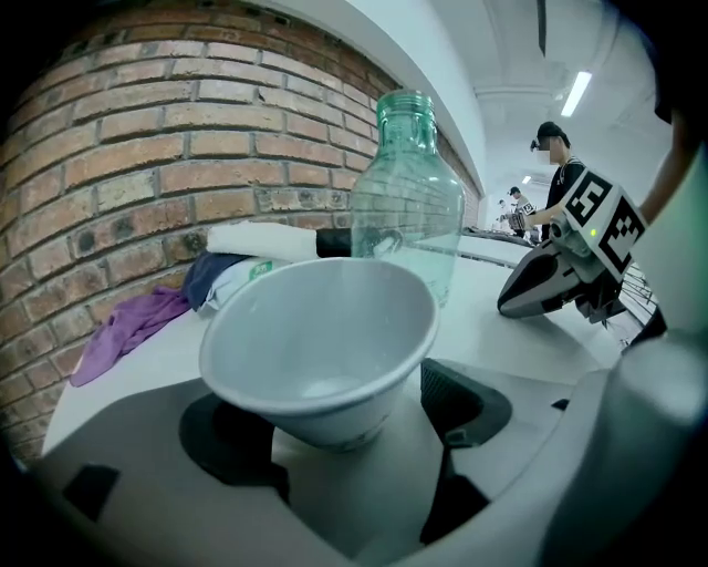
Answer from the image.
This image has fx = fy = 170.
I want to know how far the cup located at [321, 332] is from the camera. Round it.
5 in

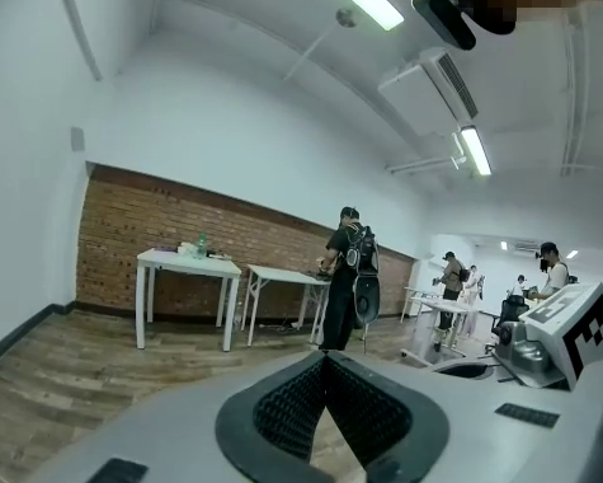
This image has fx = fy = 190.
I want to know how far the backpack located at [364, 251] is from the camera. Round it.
66 in

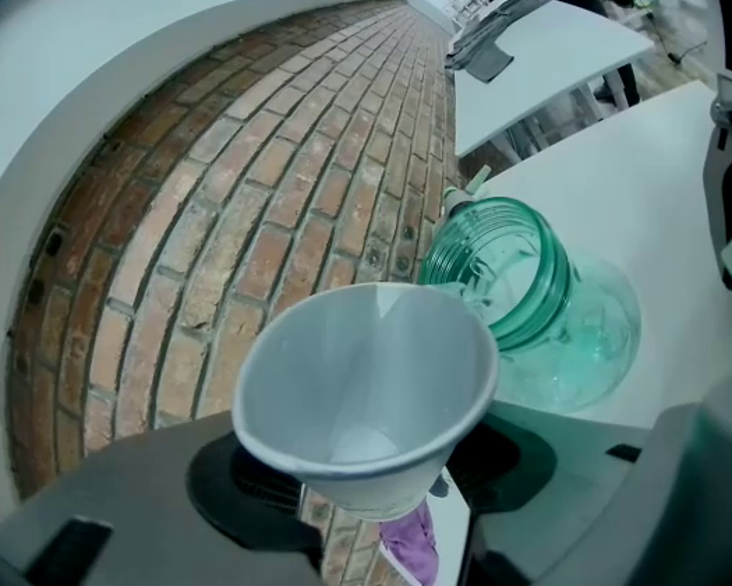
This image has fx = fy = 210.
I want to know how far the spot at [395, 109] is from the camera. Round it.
20 in

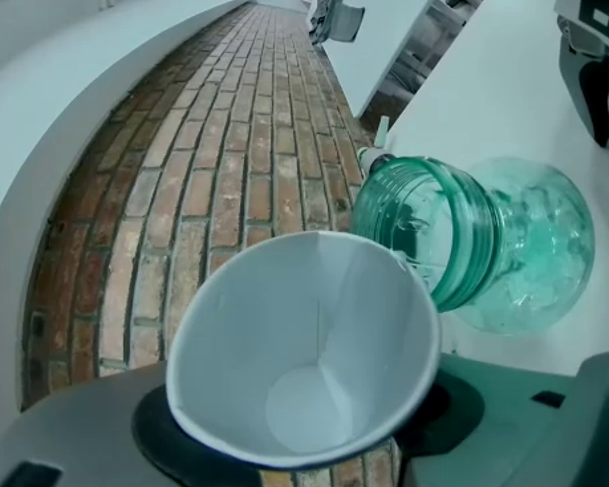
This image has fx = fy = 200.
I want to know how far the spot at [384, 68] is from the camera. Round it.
16 in

